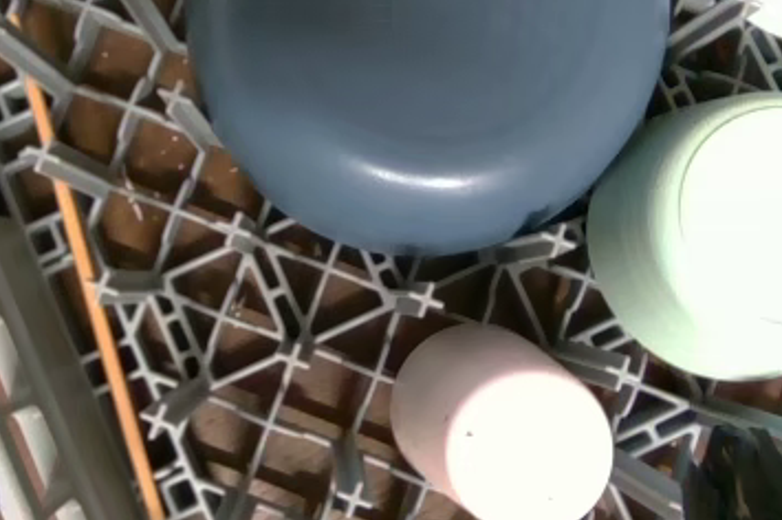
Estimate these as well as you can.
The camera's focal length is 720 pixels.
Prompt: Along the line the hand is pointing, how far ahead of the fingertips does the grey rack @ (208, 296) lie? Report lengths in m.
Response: Roughly 0.225 meters ahead of the tips.

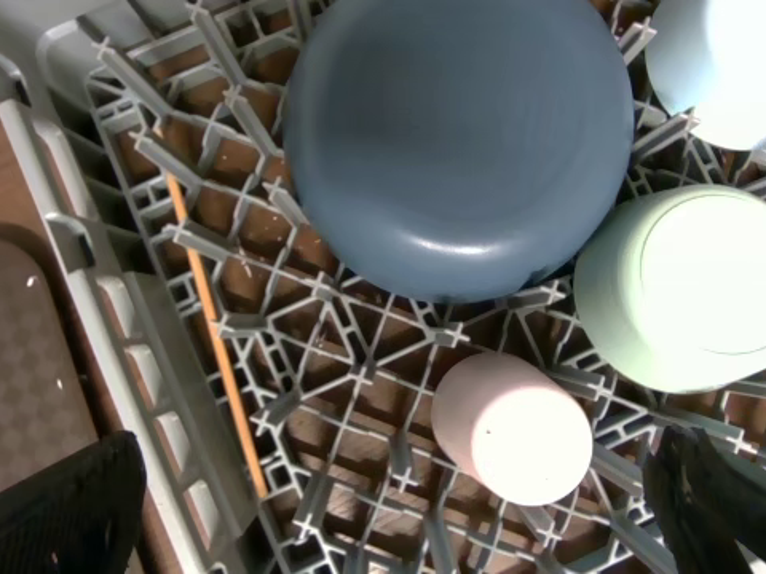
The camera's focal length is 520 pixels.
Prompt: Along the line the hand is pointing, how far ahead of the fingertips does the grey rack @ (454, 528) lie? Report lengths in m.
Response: Roughly 0.166 meters ahead of the tips.

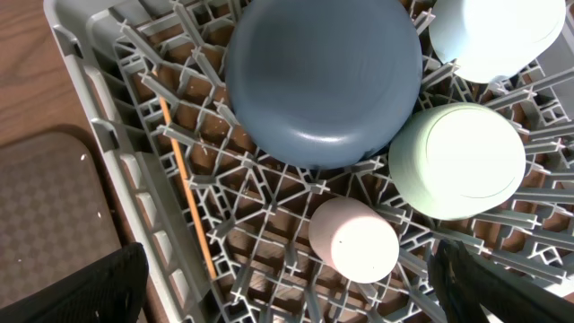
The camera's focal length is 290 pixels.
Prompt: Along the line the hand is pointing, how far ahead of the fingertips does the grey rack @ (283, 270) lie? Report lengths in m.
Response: Roughly 0.180 meters ahead of the tips.

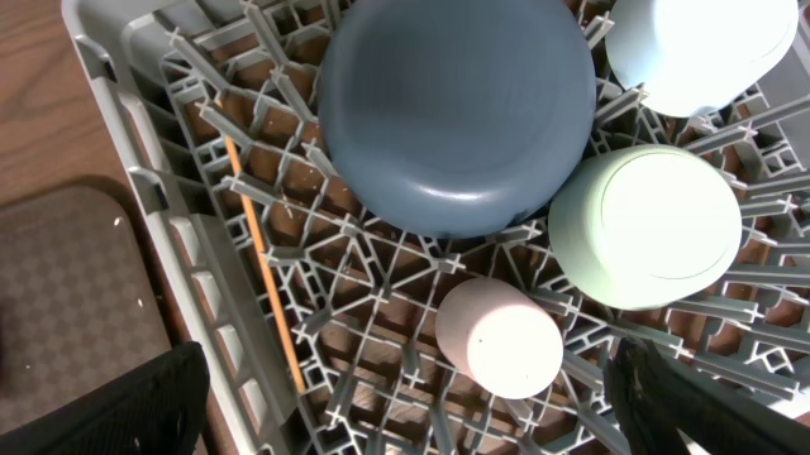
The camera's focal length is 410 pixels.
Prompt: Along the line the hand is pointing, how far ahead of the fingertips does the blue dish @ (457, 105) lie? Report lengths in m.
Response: Roughly 0.188 meters ahead of the tips.

